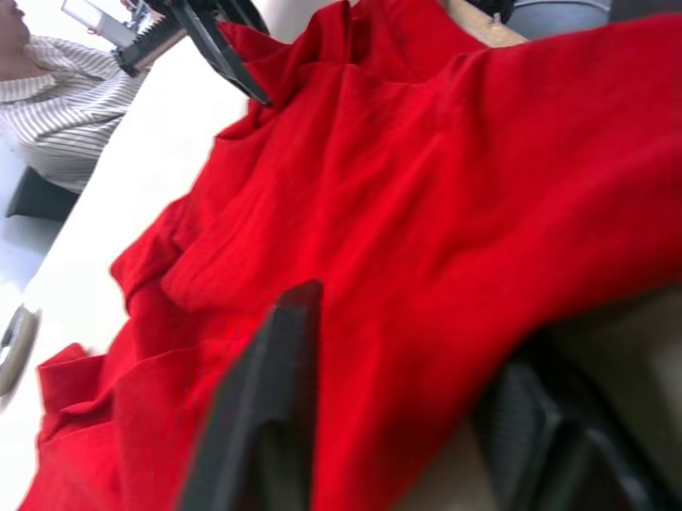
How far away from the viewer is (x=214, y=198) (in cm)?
21.0

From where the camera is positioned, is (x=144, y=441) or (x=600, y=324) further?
(x=144, y=441)

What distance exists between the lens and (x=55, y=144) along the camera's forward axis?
891 mm

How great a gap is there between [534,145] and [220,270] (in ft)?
0.39

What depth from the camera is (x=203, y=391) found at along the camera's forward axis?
0.15 m

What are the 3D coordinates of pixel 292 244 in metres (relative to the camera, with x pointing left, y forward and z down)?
(0.016, 0.141, -0.003)

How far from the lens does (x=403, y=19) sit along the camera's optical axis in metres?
0.16

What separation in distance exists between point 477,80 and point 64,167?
106.0 centimetres

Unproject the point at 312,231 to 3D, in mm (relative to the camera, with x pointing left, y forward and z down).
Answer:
(9, 133, -7)

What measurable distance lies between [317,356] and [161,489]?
104 millimetres

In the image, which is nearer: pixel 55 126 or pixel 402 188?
pixel 402 188

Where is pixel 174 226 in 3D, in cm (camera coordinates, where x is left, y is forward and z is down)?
(9.4, 23.5, -1.6)

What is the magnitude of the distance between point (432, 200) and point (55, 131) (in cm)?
103.8

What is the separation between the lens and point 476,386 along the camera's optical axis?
0.235 ft

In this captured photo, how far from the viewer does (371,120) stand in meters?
0.14

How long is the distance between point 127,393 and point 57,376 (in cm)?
12.6

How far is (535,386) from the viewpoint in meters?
0.06

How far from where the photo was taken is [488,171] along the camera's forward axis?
0.286ft

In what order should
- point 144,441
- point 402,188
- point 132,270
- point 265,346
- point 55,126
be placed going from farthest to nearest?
point 55,126
point 132,270
point 144,441
point 402,188
point 265,346

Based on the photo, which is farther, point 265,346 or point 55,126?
point 55,126

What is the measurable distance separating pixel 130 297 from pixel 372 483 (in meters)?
0.18

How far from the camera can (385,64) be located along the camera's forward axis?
154 millimetres

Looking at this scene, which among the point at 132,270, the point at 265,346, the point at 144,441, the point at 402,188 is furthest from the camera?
the point at 132,270
